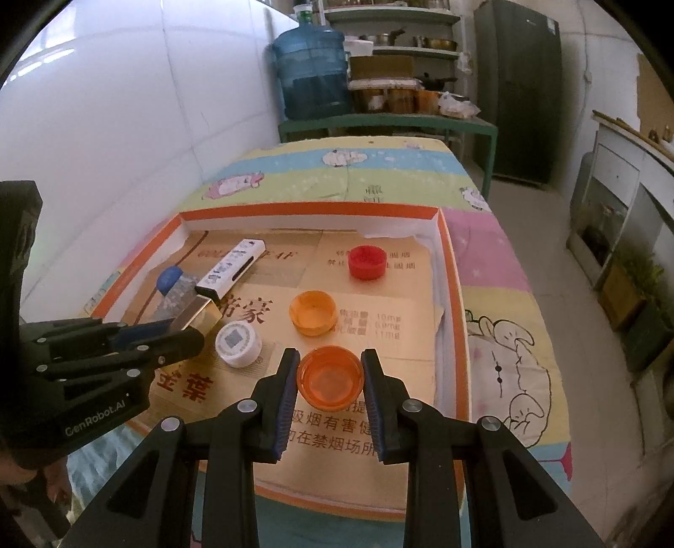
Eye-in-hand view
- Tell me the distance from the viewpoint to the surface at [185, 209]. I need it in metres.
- That's 0.368 metres.
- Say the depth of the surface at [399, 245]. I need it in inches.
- Around 8.7 inches.
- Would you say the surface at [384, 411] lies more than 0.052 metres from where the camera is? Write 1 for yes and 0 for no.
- 1
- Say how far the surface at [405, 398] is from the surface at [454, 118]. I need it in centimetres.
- About 98.2 centimetres apart.
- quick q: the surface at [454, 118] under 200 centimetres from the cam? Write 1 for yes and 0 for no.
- 1
